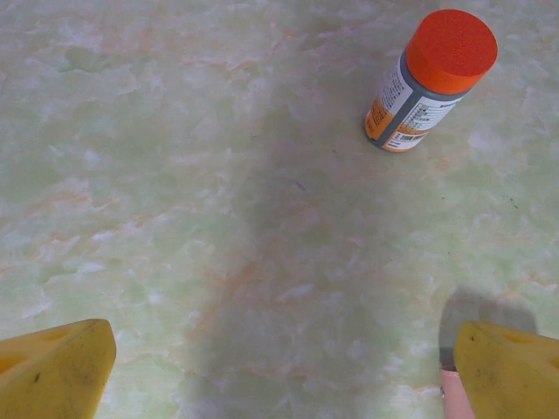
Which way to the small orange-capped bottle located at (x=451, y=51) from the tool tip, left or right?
Right
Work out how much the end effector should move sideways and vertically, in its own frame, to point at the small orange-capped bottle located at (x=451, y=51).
Right: 10.0 cm / up: 5.5 cm
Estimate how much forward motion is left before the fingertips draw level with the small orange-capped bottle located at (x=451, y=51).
16.1 cm
